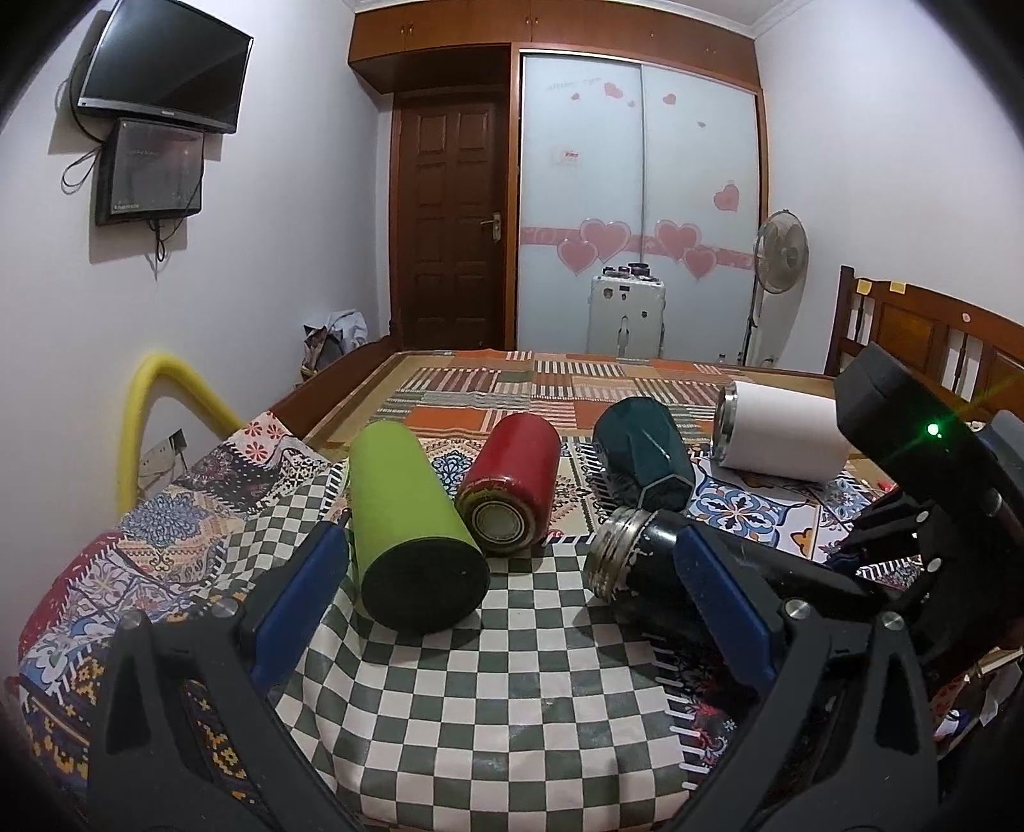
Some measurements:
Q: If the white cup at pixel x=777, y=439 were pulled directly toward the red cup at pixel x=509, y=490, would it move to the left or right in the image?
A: left
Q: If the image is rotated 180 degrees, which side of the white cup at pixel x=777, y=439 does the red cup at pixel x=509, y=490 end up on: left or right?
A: right
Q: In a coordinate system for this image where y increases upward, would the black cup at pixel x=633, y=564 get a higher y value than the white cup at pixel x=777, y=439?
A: no
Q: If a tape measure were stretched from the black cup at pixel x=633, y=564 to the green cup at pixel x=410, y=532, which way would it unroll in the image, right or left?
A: left
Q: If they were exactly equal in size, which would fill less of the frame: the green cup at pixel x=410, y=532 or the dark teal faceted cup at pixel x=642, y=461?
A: the dark teal faceted cup
